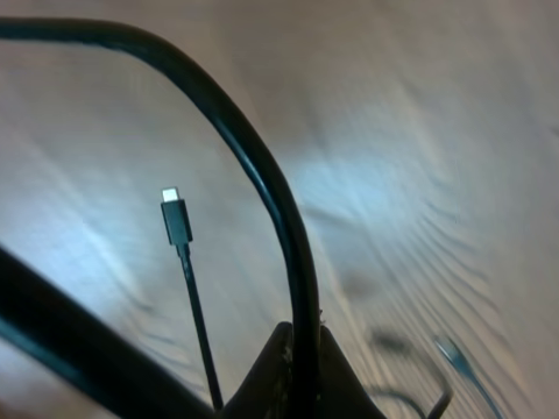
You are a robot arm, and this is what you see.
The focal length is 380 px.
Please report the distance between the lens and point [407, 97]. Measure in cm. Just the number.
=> 29.7
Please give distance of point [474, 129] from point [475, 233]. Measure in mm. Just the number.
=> 92
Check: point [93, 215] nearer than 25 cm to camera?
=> No.
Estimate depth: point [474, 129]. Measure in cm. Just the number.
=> 30.3
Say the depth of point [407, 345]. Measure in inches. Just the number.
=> 14.1
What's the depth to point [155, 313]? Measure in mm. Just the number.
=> 351
